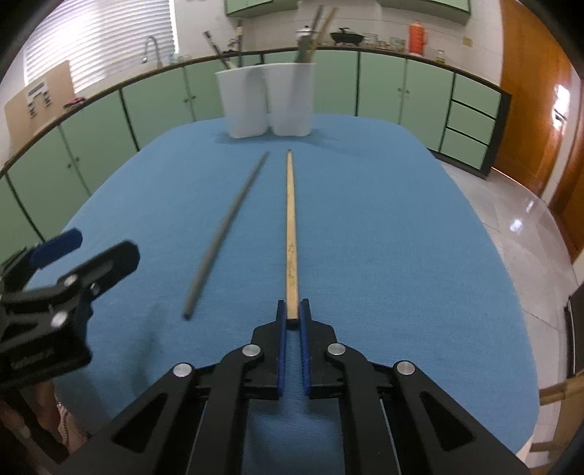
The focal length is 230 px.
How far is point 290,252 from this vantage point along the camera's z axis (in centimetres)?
15.8

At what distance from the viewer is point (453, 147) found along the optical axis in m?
1.259

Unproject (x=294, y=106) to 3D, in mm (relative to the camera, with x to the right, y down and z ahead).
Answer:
(3, -214, 289)

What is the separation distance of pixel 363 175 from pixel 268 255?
153 millimetres

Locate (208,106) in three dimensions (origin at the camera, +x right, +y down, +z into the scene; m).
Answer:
(-0.645, -1.103, 1.404)

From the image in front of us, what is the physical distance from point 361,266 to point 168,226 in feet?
0.590

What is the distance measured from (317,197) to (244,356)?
170 mm

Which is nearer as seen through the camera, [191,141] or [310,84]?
[310,84]

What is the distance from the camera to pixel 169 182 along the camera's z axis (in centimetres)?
26.1

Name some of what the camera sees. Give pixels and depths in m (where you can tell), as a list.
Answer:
- wooden chopstick (291, 227): 0.175 m
- white holder (291, 100): 0.281 m
- grey chopstick (226, 227): 0.188 m
- blue worktop (383, 219): 0.188 m
- tiled floor (518, 204)

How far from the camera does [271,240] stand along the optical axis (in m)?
0.176

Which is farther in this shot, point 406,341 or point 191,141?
point 191,141

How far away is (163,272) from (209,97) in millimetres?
1771

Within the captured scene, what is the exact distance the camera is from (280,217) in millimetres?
195

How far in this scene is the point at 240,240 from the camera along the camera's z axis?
179 millimetres

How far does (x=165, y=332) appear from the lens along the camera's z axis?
12.5cm

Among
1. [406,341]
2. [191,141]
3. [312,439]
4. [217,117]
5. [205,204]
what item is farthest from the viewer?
[217,117]

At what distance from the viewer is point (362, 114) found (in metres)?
1.539
